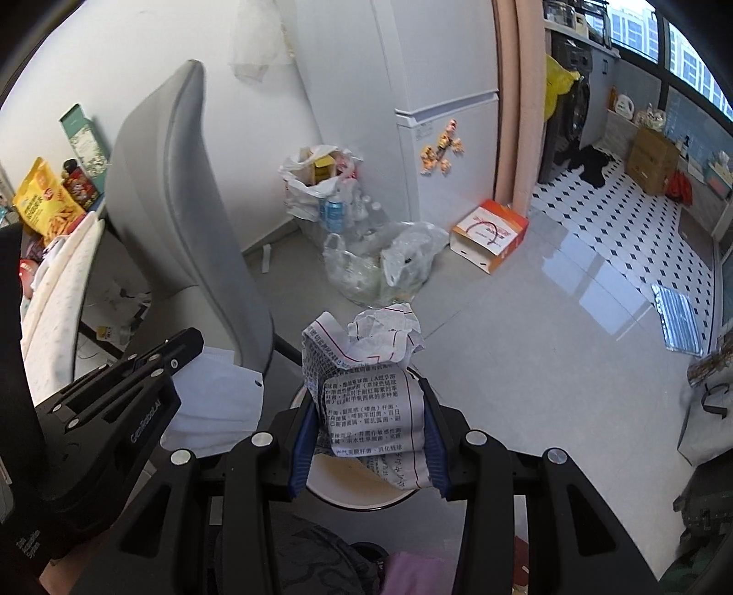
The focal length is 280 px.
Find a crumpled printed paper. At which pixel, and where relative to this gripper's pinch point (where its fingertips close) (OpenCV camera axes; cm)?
(373,393), offset (0.2, -0.8, -3.1)

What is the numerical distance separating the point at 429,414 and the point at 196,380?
14.5 cm

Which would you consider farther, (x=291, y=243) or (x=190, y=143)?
(x=291, y=243)

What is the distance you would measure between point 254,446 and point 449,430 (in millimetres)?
59

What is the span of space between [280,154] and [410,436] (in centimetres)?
117.4

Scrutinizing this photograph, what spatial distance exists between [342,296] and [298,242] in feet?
1.321

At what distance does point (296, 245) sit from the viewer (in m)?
1.231

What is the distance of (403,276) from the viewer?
2.675 feet

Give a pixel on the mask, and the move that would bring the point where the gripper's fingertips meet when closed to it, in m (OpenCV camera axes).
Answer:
(215, 403), offset (-0.104, 0.024, 0.036)

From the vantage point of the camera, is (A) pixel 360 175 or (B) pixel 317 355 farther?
(A) pixel 360 175

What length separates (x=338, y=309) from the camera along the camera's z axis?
1.008 metres

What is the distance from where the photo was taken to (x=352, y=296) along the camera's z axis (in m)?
0.952

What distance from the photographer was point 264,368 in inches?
20.03

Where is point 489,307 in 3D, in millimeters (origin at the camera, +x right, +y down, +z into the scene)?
(423, -23, 904)

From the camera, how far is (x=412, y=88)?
1.658ft

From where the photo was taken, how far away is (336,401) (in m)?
0.099

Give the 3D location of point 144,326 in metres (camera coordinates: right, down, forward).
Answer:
(-0.577, 0.032, 0.563)

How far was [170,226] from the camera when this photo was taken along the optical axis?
25.8 cm
